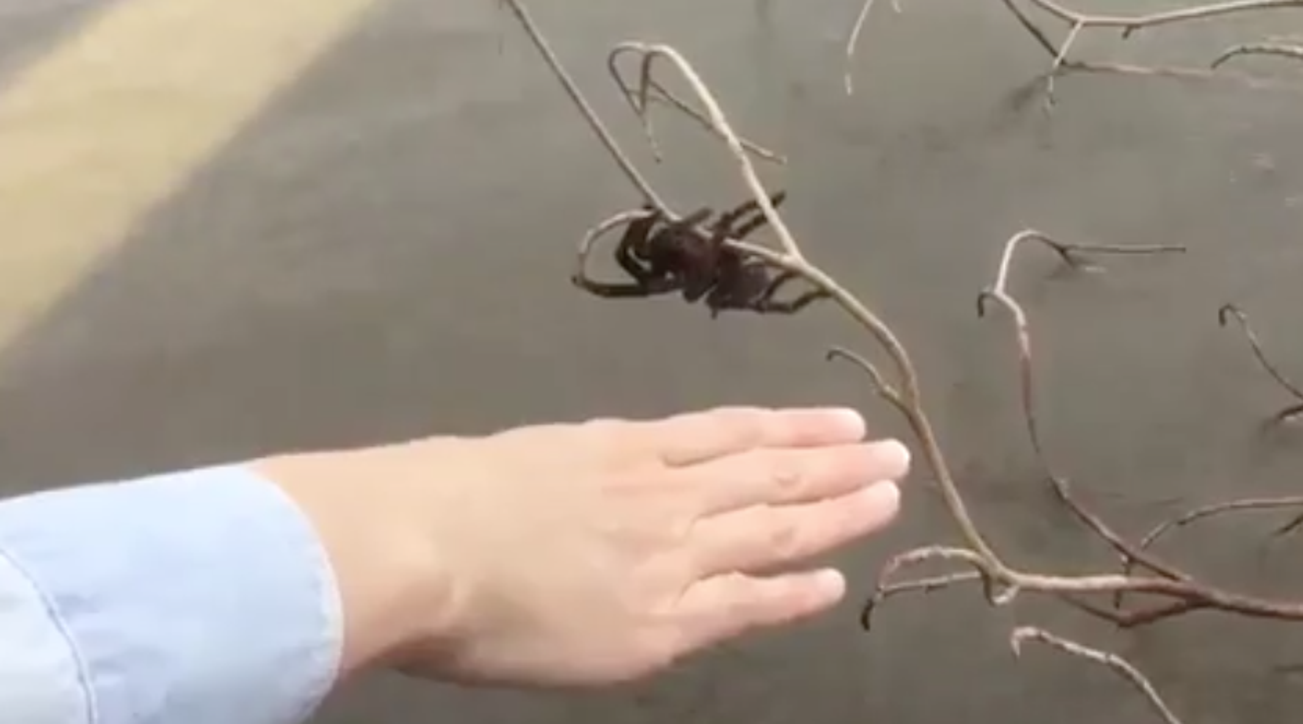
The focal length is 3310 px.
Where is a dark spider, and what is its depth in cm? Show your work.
Position in the image: (700, 264)
Edge pixels: (580, 273), (825, 292)
Apparent size = √((825 - 580)² + (292 - 273)²) = 246 px
Actual size ≈ 8.0 cm
Depth = focal length × actual size / apparent size = 3310 × 8.0 / 246 = 107.6 cm
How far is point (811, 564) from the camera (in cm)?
111.5
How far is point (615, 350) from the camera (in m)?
1.312
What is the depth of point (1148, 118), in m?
1.400
